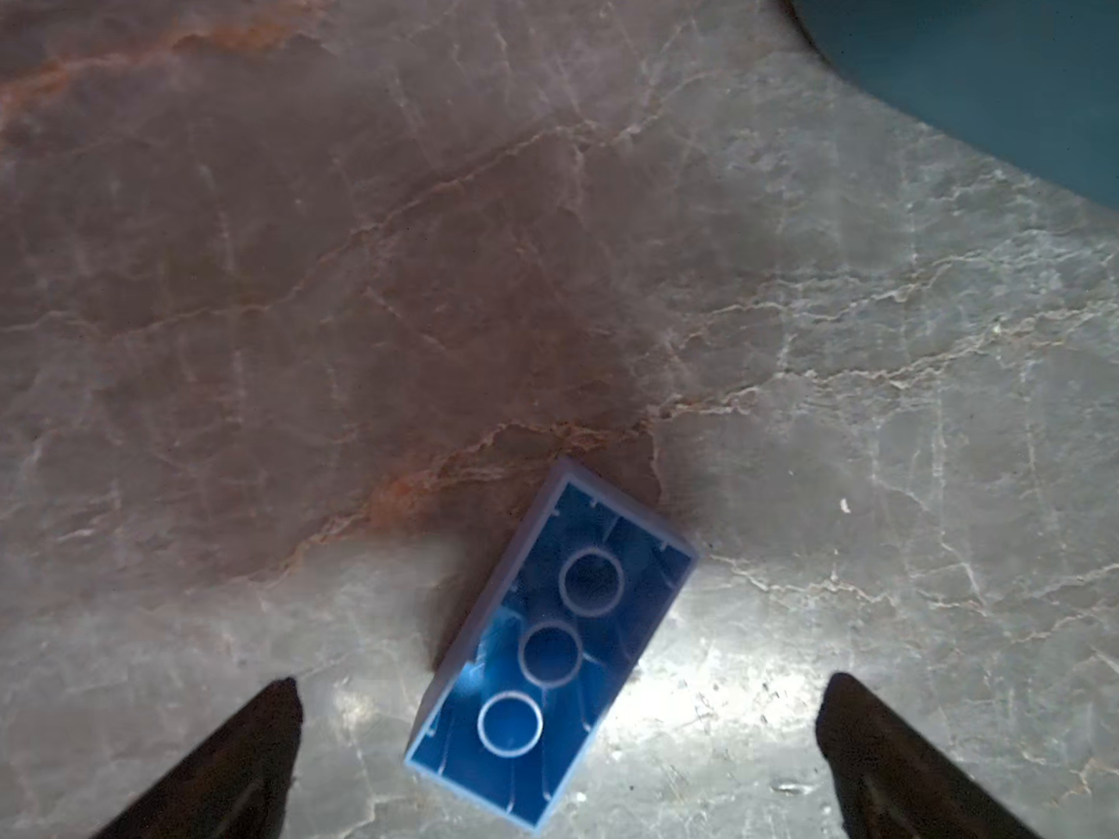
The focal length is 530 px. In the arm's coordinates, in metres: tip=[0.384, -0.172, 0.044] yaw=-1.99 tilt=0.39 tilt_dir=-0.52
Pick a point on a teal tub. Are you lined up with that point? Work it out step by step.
Teal tub: at (1074, 79)
Where the gripper would land: (553, 669)
Gap right in the picture ≈ 0.083 m
Gap up in the picture ≈ 0.101 m
Picture right, in the arm's axes = (cos(yaw), sin(yaw)) = (cos(-1.99), sin(-1.99)) = (-0.407, -0.913)
Picture up, in the arm's axes = (-sin(yaw), cos(yaw)) = (0.913, -0.407)
Move = gap right · picture right + gap up · picture up = 0.083 · (-0.407, -0.913) + 0.101 · (0.913, -0.407) = (0.058, -0.117) m
Goal = tip + move = (0.384, -0.172) + (0.058, -0.117) = (0.442, -0.289) m
Distance to move = √(0.058² + (-0.117)²) = 0.131 m
Lined up (within 0.02 m)? 0.131 ≥ 0.02, so no
